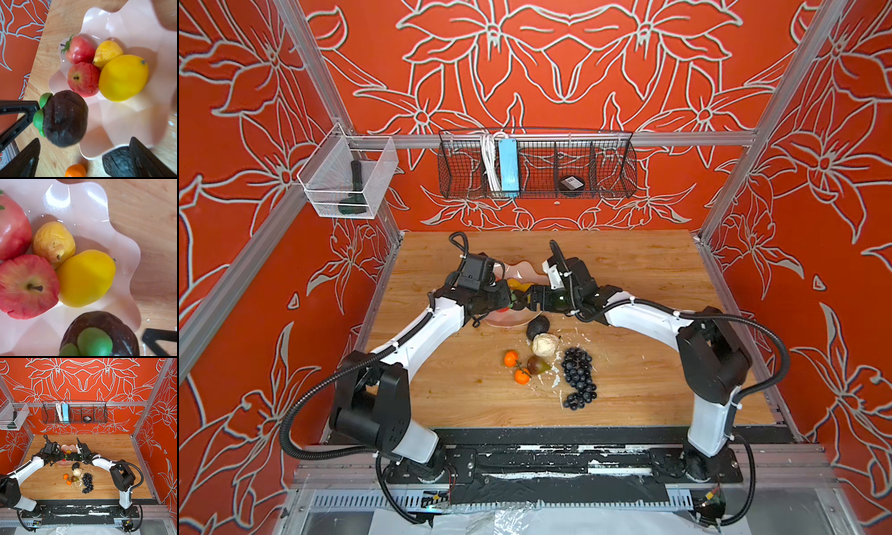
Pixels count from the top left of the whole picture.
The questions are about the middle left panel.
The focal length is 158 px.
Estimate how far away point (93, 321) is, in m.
0.11
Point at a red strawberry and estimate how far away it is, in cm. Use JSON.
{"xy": [1, 231], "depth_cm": 14.3}
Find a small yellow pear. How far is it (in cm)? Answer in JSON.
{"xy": [53, 241], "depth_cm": 18.2}
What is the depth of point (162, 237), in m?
0.36
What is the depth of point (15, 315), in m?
0.16
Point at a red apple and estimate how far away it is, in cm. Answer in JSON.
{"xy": [25, 287], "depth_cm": 14.9}
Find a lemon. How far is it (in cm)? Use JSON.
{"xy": [85, 277], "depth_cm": 18.6}
